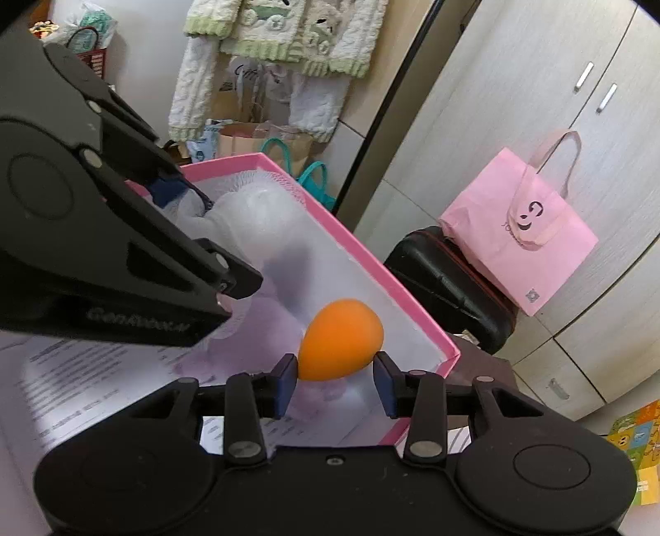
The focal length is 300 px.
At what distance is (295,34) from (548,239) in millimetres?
806

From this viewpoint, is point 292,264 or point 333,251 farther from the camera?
point 292,264

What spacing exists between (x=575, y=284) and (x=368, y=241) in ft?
2.205

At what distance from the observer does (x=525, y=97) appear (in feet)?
1.697

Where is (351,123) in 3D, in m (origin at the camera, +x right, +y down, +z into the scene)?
(0.061, -0.602, 0.982)

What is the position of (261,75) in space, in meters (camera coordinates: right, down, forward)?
(-0.317, -0.945, 1.078)

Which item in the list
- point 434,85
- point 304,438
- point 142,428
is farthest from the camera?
point 434,85

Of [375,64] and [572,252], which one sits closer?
[572,252]

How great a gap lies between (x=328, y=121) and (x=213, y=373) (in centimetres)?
102.6

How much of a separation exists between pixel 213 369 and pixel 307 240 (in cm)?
11.5

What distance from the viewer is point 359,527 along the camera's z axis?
0.037 metres

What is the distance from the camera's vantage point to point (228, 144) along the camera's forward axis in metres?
0.860

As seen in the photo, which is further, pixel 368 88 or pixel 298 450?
pixel 368 88

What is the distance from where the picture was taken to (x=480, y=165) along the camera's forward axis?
680mm

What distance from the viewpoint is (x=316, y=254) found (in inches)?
8.52

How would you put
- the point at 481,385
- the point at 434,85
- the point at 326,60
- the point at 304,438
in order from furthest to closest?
the point at 326,60 → the point at 434,85 → the point at 304,438 → the point at 481,385

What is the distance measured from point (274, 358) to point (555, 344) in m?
0.875

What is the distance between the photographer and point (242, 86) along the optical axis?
3.597 ft

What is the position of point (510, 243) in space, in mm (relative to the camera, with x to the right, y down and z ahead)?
(390, -108, 599)

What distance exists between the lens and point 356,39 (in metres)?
0.666

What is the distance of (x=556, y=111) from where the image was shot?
484mm

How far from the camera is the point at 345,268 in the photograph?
205 millimetres

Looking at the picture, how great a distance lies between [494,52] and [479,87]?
4.34 inches
